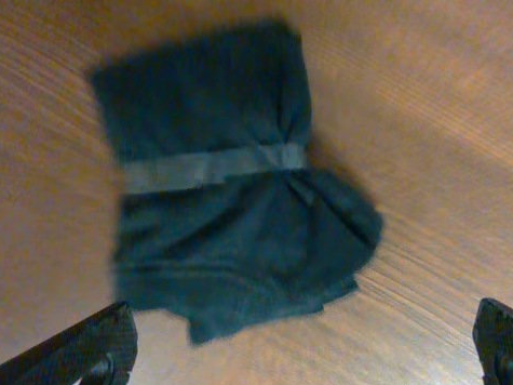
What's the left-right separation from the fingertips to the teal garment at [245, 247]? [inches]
left 1.4 inches
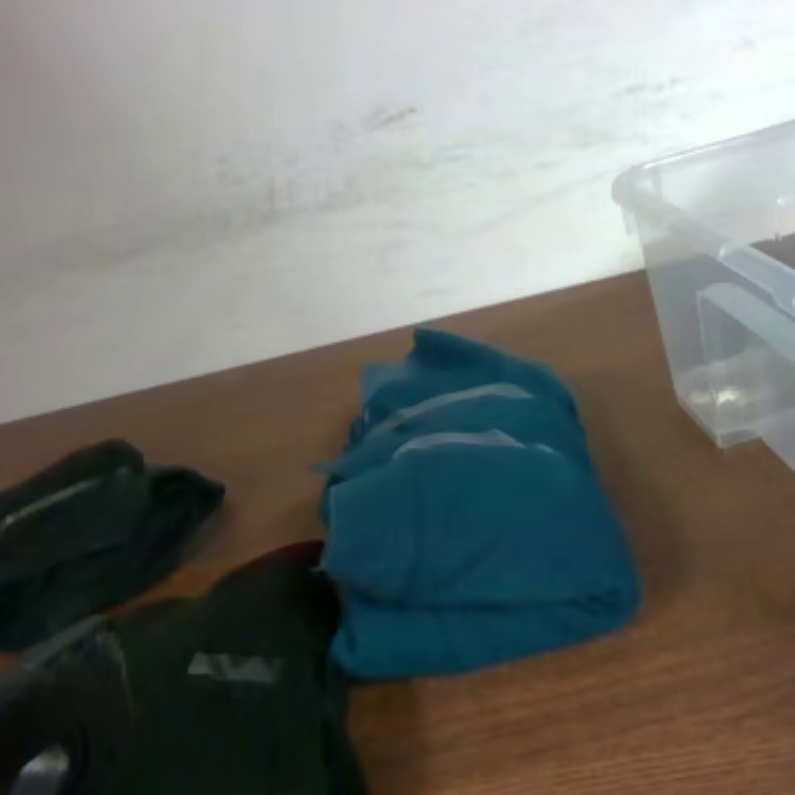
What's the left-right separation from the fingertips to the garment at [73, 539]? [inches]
left 8.8 inches
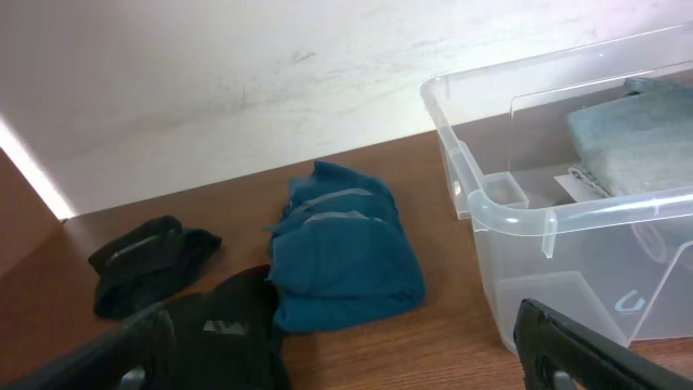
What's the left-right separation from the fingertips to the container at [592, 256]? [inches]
right 5.0 inches
